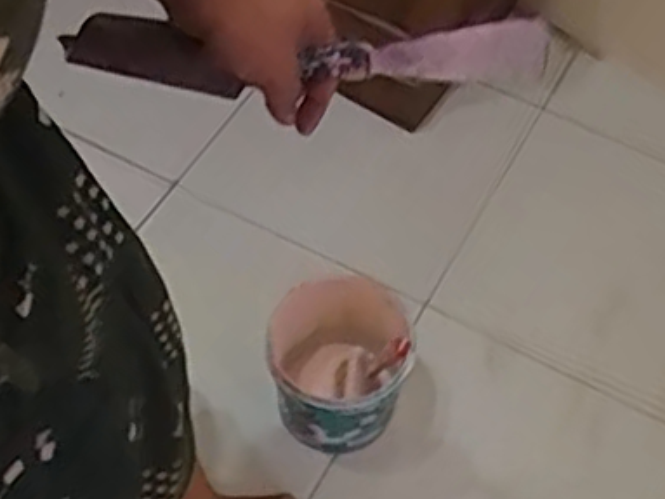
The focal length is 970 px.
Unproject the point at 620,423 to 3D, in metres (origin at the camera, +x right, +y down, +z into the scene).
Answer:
(0.344, 0.207, 1.144)

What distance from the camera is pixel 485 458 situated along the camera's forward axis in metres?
1.132

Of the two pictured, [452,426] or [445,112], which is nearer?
[452,426]

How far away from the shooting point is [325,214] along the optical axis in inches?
53.23

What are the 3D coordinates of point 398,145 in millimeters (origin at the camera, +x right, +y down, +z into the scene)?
(93, -147, 1372)

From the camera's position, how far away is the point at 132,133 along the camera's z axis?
1.301 metres

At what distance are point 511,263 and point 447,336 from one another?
178 mm

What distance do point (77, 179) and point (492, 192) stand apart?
0.827 meters

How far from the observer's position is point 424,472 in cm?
112.2

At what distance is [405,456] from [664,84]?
0.653 meters

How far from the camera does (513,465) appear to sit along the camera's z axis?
112.5 centimetres

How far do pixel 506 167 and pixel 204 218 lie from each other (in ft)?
1.385

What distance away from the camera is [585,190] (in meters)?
1.331

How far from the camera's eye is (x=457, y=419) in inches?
45.46

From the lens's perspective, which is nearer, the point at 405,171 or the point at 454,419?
the point at 454,419

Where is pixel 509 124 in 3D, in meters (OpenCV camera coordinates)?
(0.249, -0.176, 1.357)

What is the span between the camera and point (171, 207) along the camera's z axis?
4.152 feet

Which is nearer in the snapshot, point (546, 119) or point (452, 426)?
point (452, 426)

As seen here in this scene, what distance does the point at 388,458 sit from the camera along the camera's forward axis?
44.27 inches

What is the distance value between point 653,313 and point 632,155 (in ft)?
0.739

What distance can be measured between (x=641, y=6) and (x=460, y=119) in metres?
0.283
